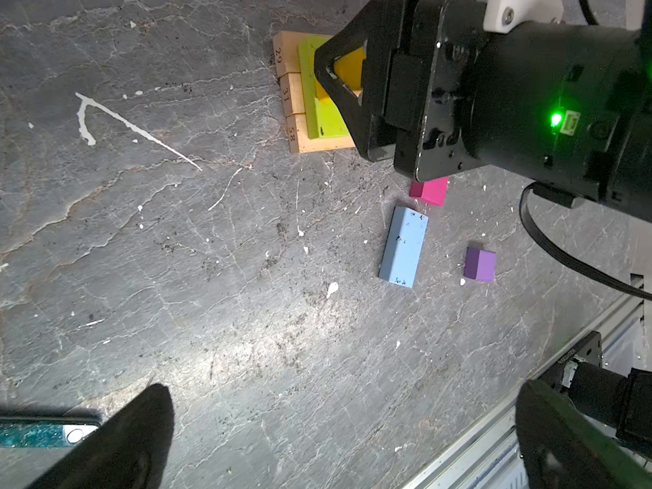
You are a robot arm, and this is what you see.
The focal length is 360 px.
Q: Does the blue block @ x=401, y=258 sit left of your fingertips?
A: no
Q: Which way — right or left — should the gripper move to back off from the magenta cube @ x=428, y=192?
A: left
